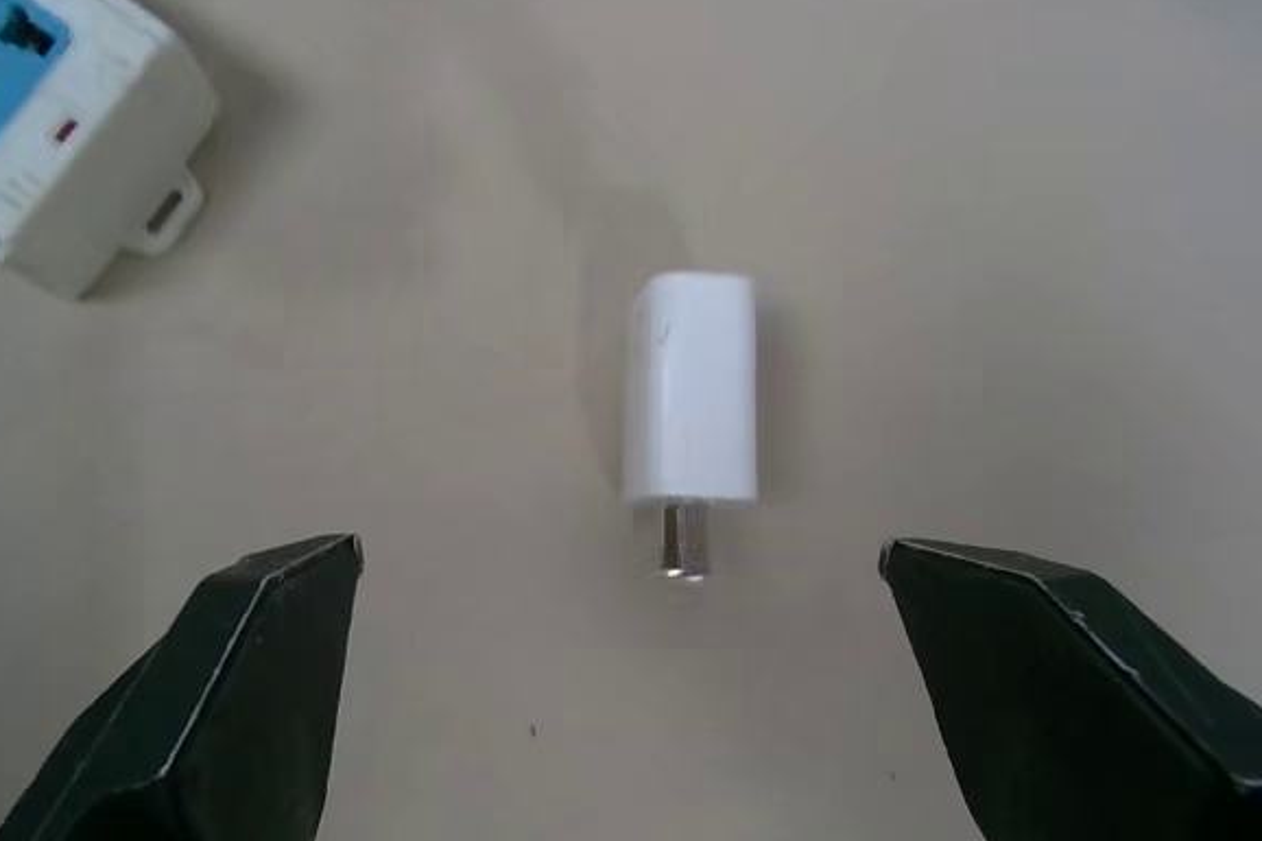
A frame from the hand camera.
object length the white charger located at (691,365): 70 mm.
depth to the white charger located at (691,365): 185 mm.
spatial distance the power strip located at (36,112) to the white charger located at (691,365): 140 mm.
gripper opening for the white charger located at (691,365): 28 mm.
